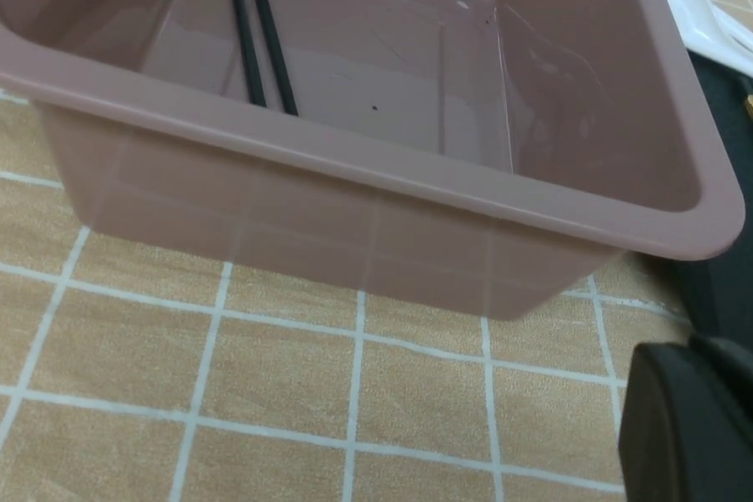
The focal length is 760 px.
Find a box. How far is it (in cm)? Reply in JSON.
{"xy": [354, 150], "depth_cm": 18.4}
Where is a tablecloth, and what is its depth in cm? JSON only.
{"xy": [128, 368], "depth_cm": 22.4}
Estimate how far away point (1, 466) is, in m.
0.195
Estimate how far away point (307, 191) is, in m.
0.208
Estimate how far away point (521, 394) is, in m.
0.262
